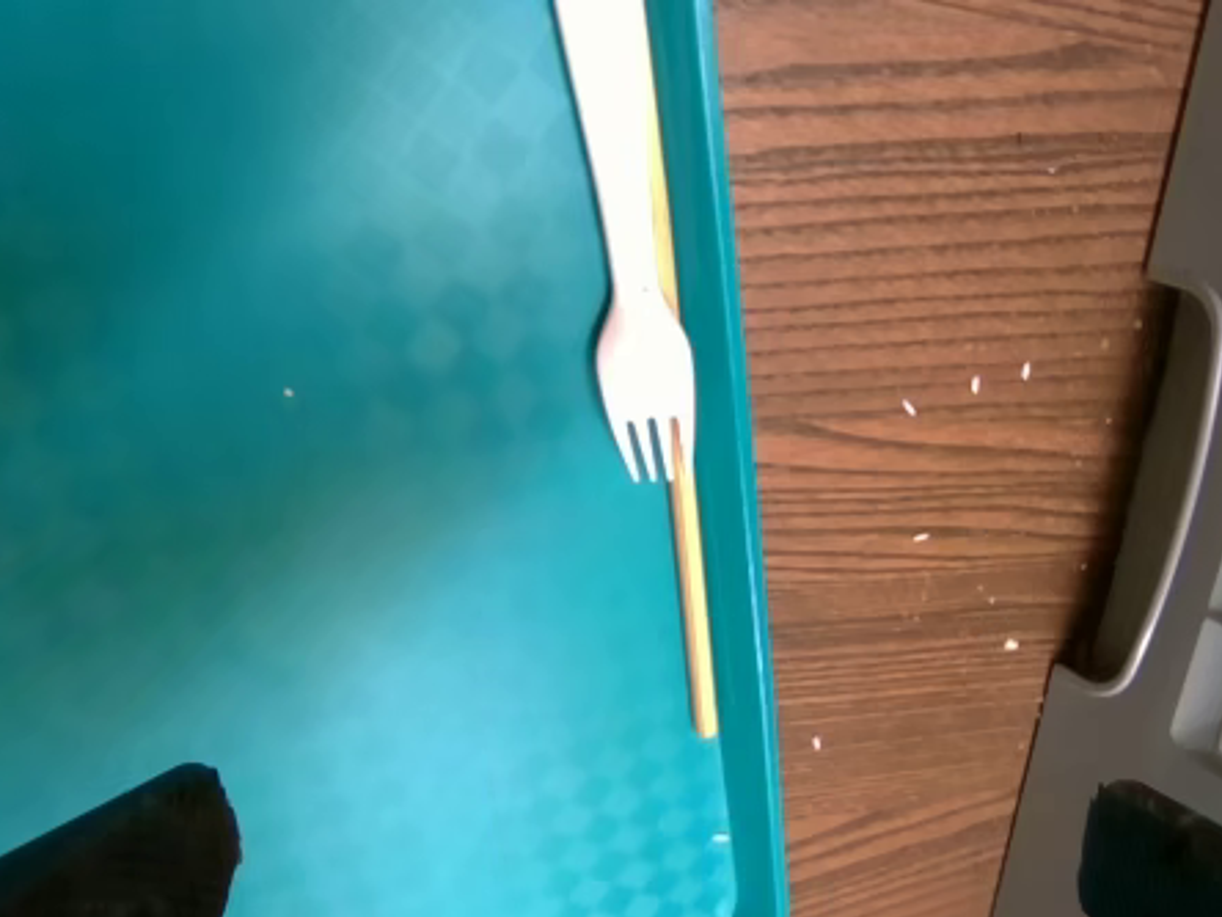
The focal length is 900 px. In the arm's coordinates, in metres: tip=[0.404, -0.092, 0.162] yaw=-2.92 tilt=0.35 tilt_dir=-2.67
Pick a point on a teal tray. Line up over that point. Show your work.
Teal tray: at (213, 513)
Going straight down, the gripper lands at: (455, 413)
Gap right in the picture ≈ -0.063 m
Gap up in the picture ≈ -0.021 m
Picture right, in the arm's axes = (cos(yaw), sin(yaw)) = (cos(-2.92), sin(-2.92)) = (-0.976, -0.220)
Picture up, in the arm's axes = (-sin(yaw), cos(yaw)) = (0.220, -0.976)
Move = gap right * picture right + gap up * picture up = -0.063 * (-0.976, -0.220) + (-0.021) * (0.220, -0.976) = (0.057, 0.034) m
Goal = tip + move = (0.404, -0.092) + (0.057, 0.034) = (0.461, -0.058) m
Distance to move = sqrt(0.057^2 + 0.034^2) = 0.066 m
Already lined up (within 0.02 m)? 0.066 >= 0.02, so no
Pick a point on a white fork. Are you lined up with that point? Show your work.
White fork: at (642, 353)
Going straight down, the gripper lands at: (455, 413)
Gap right in the picture ≈ 0.049 m
Gap up in the picture ≈ 0.016 m
Picture right, in the arm's axes = (cos(yaw), sin(yaw)) = (cos(-2.92), sin(-2.92)) = (-0.976, -0.220)
Picture up, in the arm's axes = (-sin(yaw), cos(yaw)) = (0.220, -0.976)
Move = gap right * picture right + gap up * picture up = 0.049 * (-0.976, -0.220) + 0.016 * (0.220, -0.976) = (-0.044, -0.026) m
Goal = tip + move = (0.404, -0.092) + (-0.044, -0.026) = (0.360, -0.118) m
Distance to move = sqrt((-0.044)^2 + (-0.026)^2) = 0.051 m
Lined up (within 0.02 m)? 0.051 >= 0.02, so no
